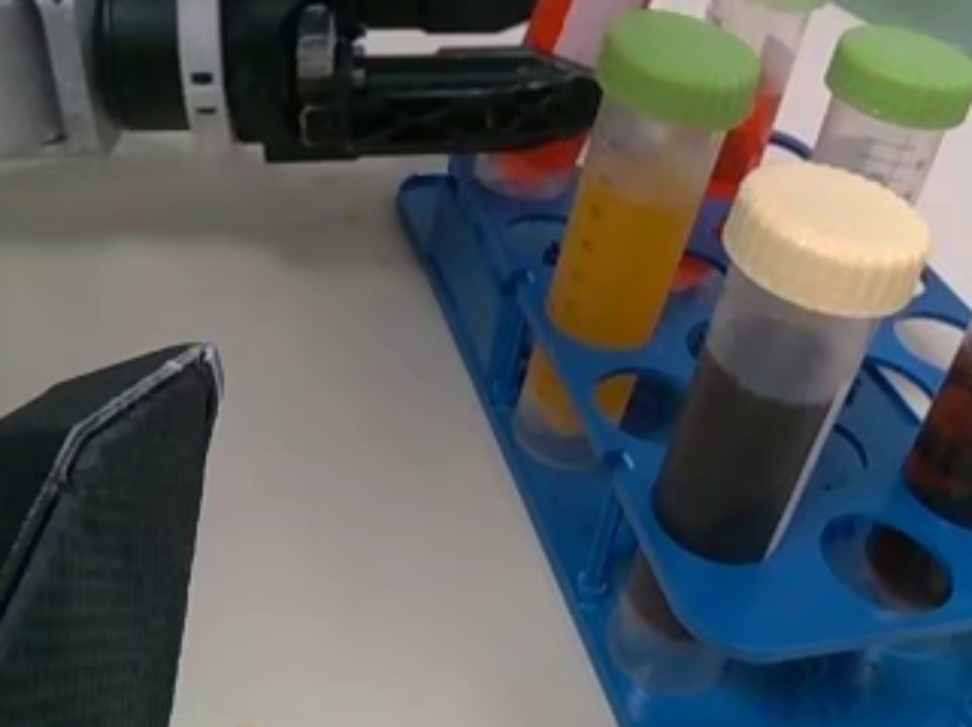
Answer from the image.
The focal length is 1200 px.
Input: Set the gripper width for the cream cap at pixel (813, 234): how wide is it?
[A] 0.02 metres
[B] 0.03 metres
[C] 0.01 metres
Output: [B]
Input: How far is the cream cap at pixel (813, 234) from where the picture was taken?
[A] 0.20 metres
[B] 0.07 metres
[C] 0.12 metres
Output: [A]
